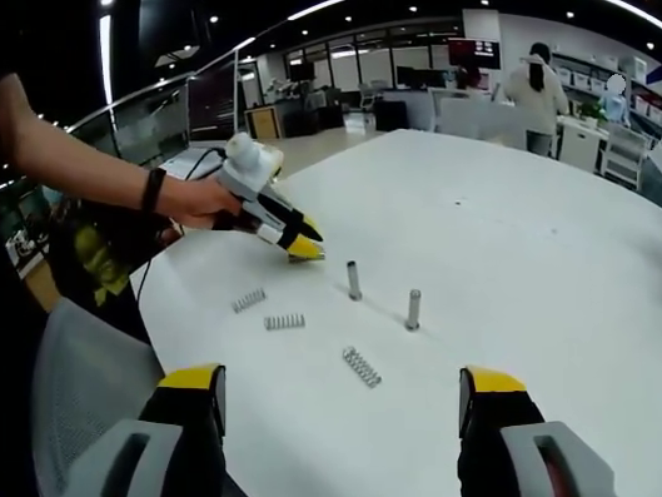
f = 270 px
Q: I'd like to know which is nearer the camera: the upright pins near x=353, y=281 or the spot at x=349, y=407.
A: The spot at x=349, y=407
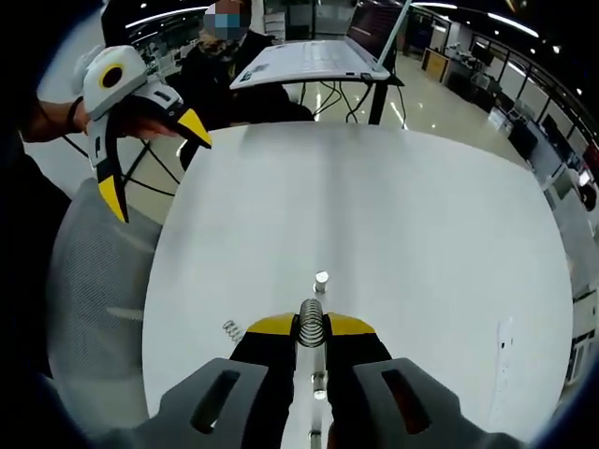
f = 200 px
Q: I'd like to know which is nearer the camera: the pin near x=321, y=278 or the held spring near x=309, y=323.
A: The held spring
